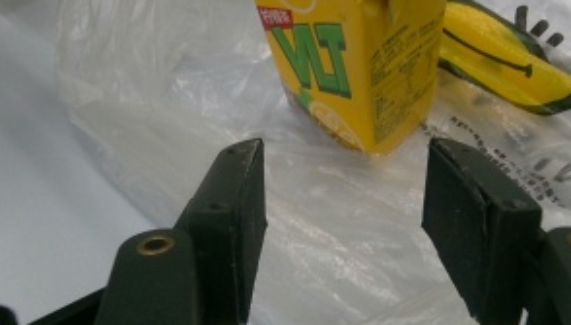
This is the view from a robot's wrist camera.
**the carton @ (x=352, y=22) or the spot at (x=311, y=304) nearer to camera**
The carton @ (x=352, y=22) is the nearer one.

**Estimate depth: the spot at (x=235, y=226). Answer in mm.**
Roughly 75 millimeters.

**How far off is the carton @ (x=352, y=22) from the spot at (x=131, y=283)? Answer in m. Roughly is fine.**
Just about 0.10 meters.

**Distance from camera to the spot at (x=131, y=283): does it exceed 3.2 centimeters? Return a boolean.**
True

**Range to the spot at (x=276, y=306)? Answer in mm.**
Depth: 181 millimeters.

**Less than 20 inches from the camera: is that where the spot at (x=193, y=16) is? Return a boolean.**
True

